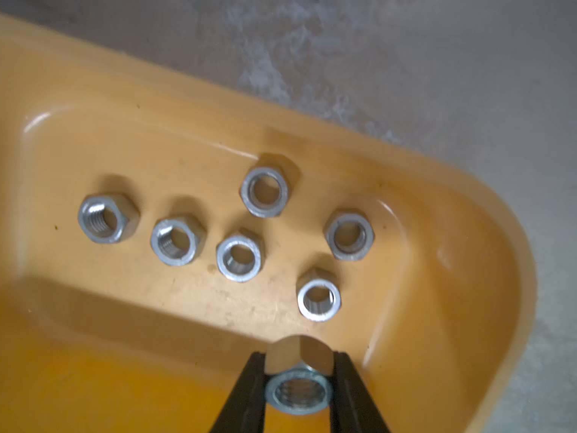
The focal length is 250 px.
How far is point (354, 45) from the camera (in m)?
0.125
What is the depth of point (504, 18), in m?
0.122
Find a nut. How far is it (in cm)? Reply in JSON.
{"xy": [108, 215], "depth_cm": 14.0}
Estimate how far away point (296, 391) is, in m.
0.087
